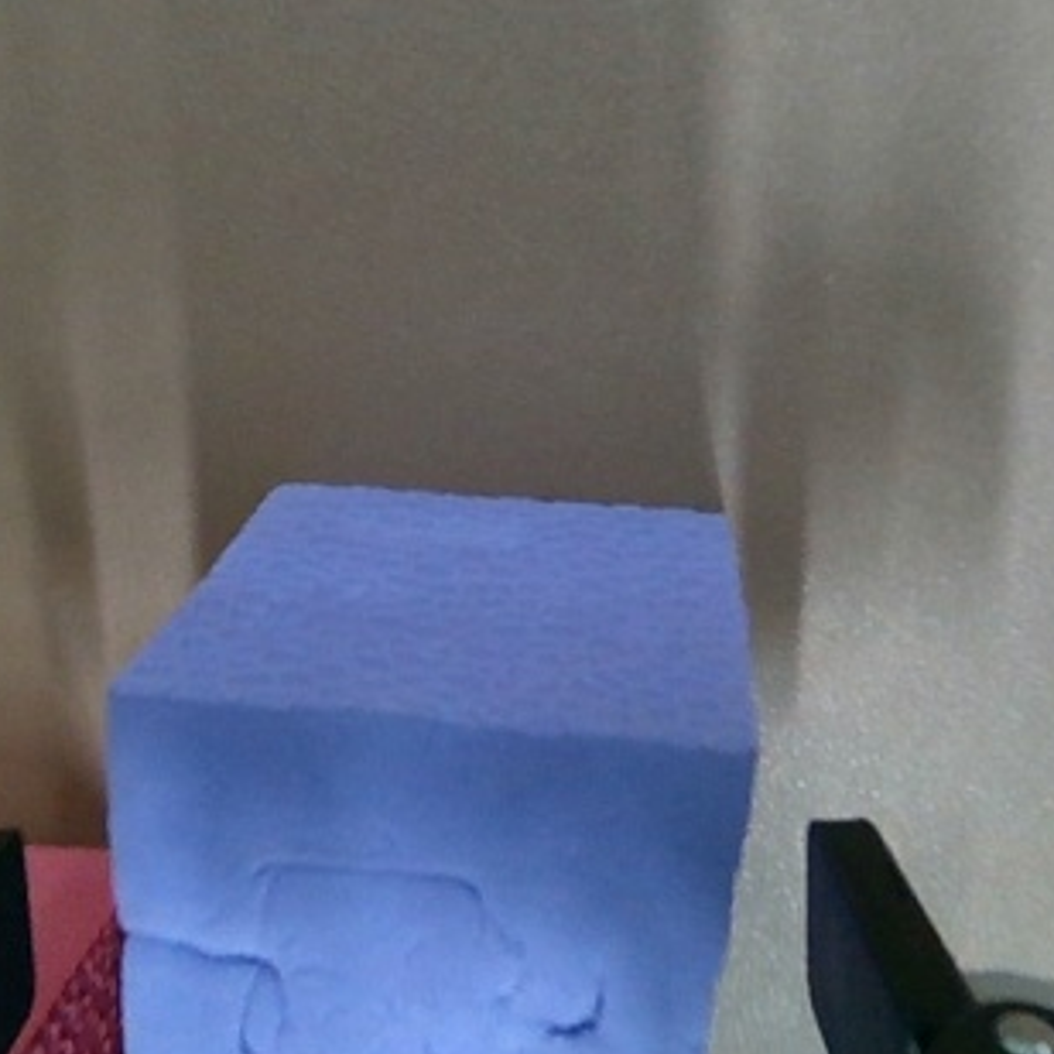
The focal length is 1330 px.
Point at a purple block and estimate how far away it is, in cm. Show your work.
Pixel: (436, 747)
Edge pixels: (114, 829), (740, 829)
Apparent size = 740 − 114 = 626 px
Actual size ≈ 5.7 cm
Depth = focal length × actual size ÷ apparent size = 1330 × 5.7 ÷ 626 = 12.1 cm
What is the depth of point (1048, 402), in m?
0.164
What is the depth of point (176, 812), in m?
0.121
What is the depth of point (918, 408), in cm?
16.6
